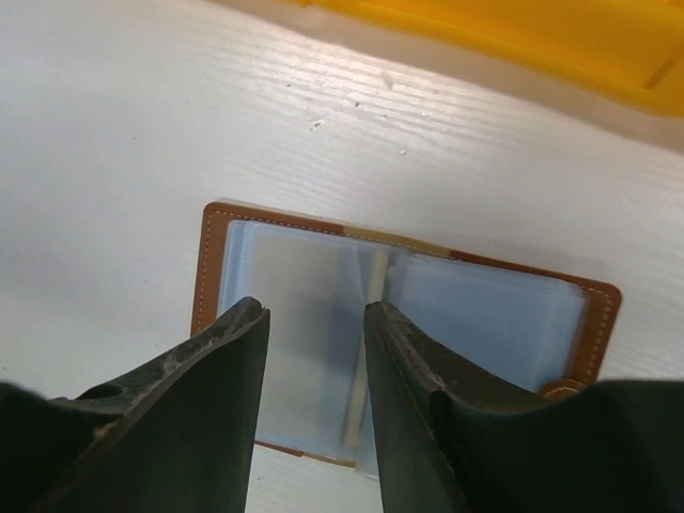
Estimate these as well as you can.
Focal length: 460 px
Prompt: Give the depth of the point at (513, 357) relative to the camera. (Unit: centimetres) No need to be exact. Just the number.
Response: 18

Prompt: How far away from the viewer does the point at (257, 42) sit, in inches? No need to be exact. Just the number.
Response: 7

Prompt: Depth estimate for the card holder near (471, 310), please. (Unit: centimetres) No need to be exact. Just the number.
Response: 18

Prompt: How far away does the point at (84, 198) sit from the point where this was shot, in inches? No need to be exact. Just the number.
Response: 8

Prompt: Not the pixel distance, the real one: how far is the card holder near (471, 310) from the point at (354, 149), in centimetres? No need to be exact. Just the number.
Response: 8

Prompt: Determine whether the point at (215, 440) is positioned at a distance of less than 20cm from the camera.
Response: Yes

